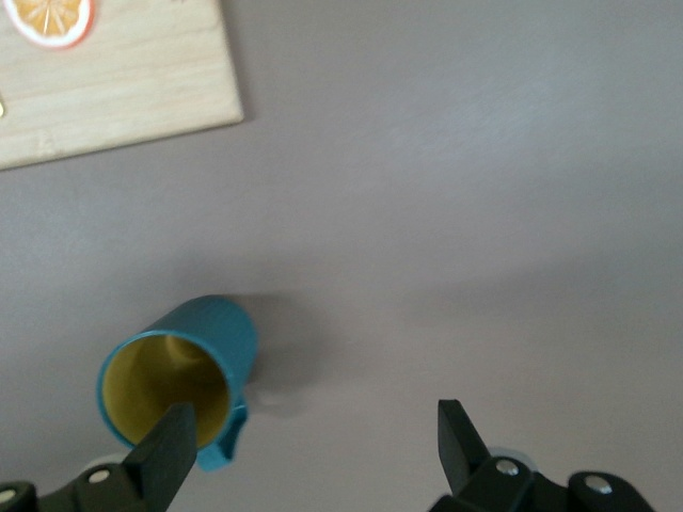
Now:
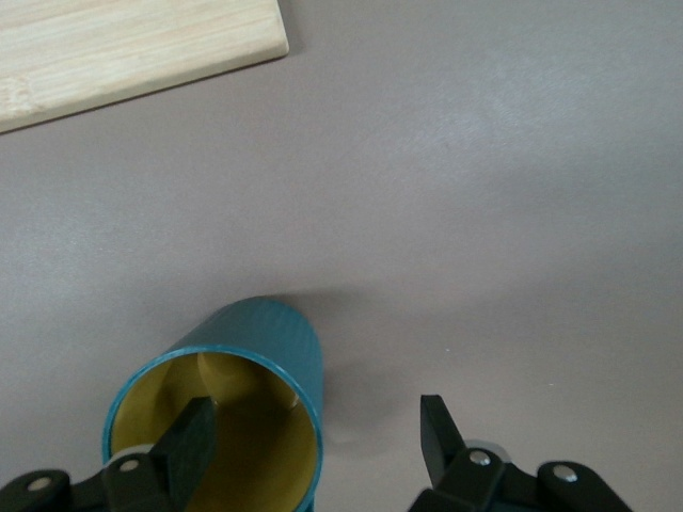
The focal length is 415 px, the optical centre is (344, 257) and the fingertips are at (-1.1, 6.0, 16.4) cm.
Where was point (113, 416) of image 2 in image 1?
[103, 375]
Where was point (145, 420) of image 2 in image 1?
[125, 379]
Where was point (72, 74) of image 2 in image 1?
[84, 129]
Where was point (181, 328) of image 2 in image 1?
[155, 314]
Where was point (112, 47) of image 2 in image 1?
[114, 113]
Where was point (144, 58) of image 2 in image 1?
[136, 121]
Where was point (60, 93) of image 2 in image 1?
[75, 142]
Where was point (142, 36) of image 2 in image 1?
[136, 106]
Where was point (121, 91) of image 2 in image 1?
[119, 142]
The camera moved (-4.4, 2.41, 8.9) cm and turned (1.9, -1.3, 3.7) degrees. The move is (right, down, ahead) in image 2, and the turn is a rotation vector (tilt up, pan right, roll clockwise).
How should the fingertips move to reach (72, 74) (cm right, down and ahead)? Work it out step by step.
Same point in image 1: (84, 129)
Lens distortion: small
Corrected for the turn = (84, 129) rotated by (-1.9, 1.3, -3.7) degrees = (92, 162)
Parallax in y = 162 - 74 = 88 px
Pixels from centre = 162 - 257 = -95 px
Depth = (focal length × move down - pixels from centre × move ahead) / parallax = (415 × 2.41 - (-95) × 8.9) / 88 = (1000.15 - (-845.5)) / 88 = 1845.65 / 88 = 21.0 cm
Right of the camera ≈ -14.0 cm
Down from the camera ≈ -9.4 cm
Offset = (right, down, depth) - fingertips = (-14.0, -9.4, 21.0) - (-1.1, 6.0, 16.4) = (-12.9, -15.4, 4.6) cm
If I closed now, would that point be between the fingertips? no
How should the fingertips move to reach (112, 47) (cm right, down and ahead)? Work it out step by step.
Same point in image 1: (114, 113)
Lens distortion: small
Corrected for the turn = (114, 113) rotated by (-1.9, 1.3, -3.7) degrees = (120, 144)
Parallax in y = 144 - 47 = 97 px
Pixels from centre = 144 - 257 = -113 px
Depth = (focal length × move down - pixels from centre × move ahead) / parallax = (415 × 2.41 - (-113) × 8.9) / 97 = (1000.15 - (-1005.7)) / 97 = 2005.85 / 97 = 20.7 cm
Right of the camera ≈ -11.7 cm
Down from the camera ≈ -10.7 cm
Offset = (right, down, depth) - fingertips = (-11.7, -10.7, 20.7) - (-1.1, 6.0, 16.4) = (-10.6, -16.7, 4.3) cm
If I closed now, would that point be between the fingertips? no
